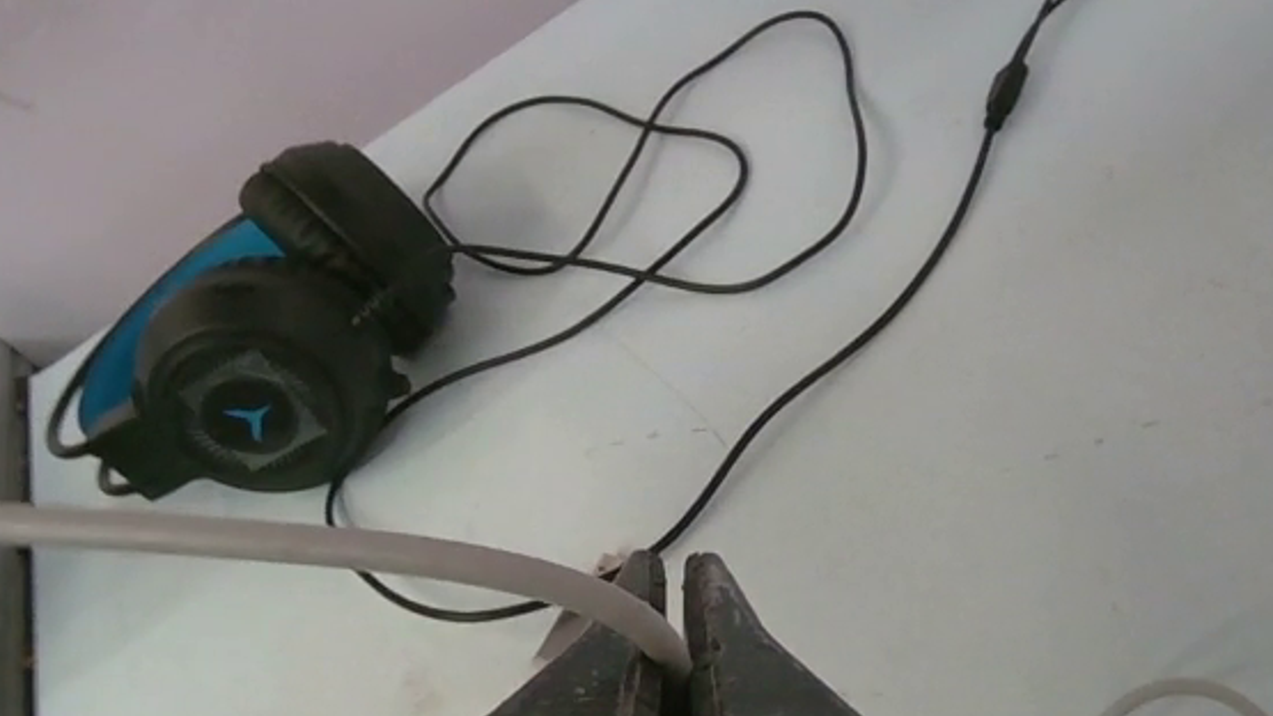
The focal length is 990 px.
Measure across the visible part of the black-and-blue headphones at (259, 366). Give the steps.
Physical size ≈ 17.3 cm
Edges: (141, 494), (412, 203)
Size in the image = √((412 − 141)² + (494 − 203)²) = 398 px
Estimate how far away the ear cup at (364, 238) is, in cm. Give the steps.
Physical size ≈ 9.5 cm
Edges: (275, 159), (445, 310)
Size in the image = √((445 − 275)² + (310 − 159)²) = 227 px
Depth = focal length × physical size ÷ size in the image = 990 × 9.5 ÷ 227 = 41.4 cm
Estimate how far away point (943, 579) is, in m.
0.31
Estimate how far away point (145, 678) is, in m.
0.42
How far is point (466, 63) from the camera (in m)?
0.69
